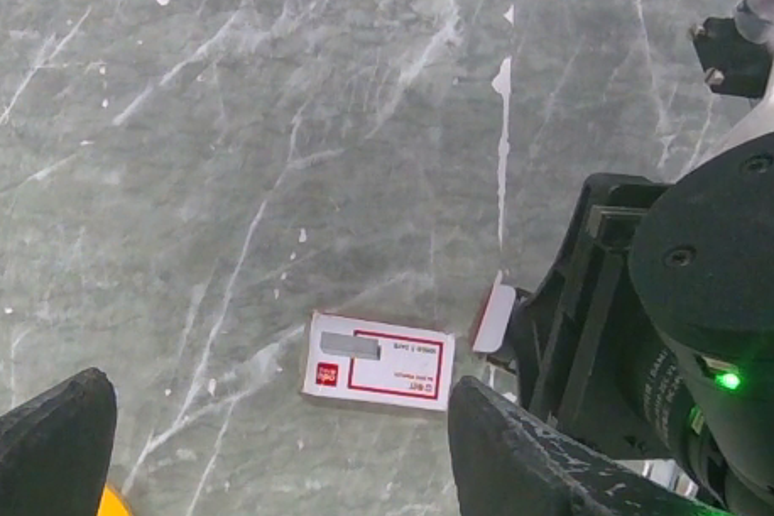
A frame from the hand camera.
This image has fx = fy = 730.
The forward distance from the fingertips along the gripper's pointing direction to the red-and-white box at 377,362 is 4.3 inches.
Relative to my fingers, the red-and-white box at 377,362 is on my right.
